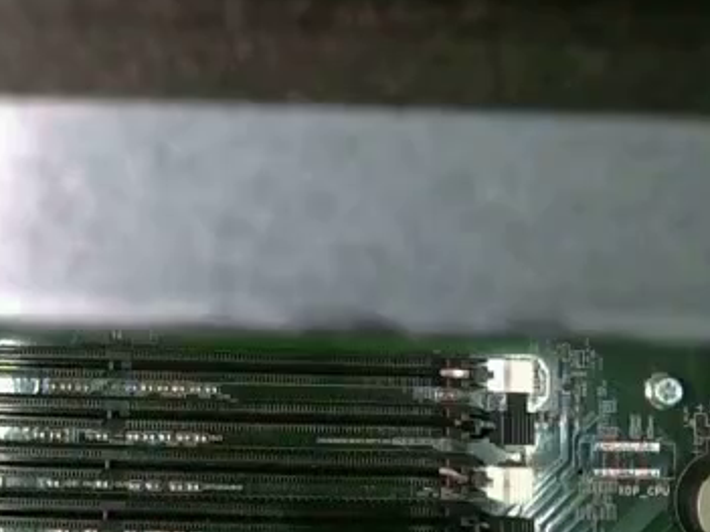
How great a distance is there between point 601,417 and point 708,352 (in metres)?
0.028

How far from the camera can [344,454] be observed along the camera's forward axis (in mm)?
169

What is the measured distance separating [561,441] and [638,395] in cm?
2.0

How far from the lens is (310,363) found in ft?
0.555

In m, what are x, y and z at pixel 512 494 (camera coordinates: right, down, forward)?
(0.030, 0.044, 0.159)

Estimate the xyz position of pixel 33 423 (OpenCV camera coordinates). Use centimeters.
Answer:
(-6.7, 3.3, 15.9)

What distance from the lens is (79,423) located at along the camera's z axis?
0.527 ft

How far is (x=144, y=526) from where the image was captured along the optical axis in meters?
0.161

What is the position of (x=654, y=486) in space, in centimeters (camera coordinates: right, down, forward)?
(6.4, 4.8, 18.1)

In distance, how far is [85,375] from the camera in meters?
0.162

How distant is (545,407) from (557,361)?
10 mm

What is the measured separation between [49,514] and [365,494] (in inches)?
2.60

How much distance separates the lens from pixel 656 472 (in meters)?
0.182

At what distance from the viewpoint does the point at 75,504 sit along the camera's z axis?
15.9 cm

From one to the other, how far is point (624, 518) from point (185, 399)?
0.321 ft

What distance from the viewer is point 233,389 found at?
0.166 metres

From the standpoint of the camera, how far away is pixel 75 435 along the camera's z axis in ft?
0.526
